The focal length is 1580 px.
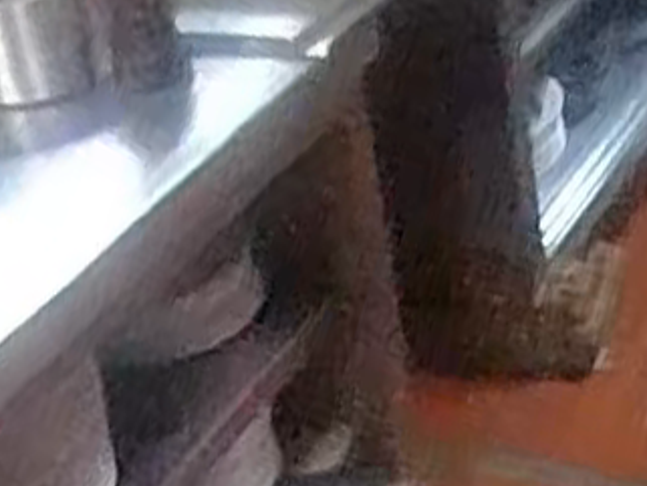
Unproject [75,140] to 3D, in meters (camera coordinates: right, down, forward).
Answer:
(-0.223, -0.093, 1.449)

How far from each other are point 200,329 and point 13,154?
0.824 feet

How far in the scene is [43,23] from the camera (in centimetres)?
146.4

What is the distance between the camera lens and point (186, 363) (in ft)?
5.291

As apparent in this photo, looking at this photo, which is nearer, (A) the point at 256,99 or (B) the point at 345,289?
(A) the point at 256,99

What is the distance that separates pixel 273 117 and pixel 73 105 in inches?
7.22

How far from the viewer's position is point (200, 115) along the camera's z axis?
144.6 centimetres

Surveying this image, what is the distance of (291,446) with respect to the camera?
1.651 metres

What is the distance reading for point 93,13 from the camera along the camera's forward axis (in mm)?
1453

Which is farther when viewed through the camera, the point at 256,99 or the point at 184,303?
the point at 184,303

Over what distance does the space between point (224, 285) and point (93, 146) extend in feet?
0.627

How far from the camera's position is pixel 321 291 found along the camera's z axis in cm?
155.2

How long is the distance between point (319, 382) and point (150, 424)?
19.4cm

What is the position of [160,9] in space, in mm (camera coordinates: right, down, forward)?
(-146, -210, 1425)

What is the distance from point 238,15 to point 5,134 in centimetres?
24.5

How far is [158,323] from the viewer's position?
1595 mm

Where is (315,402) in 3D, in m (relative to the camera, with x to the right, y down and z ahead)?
(-0.008, 0.160, 1.611)

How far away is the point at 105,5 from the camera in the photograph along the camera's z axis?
4.754 ft

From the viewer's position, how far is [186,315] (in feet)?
5.176

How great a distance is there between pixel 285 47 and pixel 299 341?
0.296 meters
